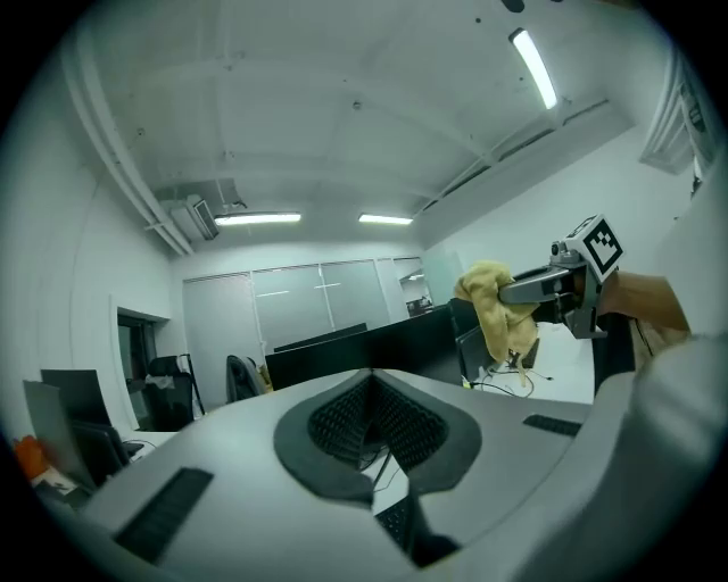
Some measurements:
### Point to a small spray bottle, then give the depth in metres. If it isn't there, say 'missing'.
missing

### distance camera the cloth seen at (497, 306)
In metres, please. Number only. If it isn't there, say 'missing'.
0.20

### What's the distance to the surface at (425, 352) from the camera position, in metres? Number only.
0.53

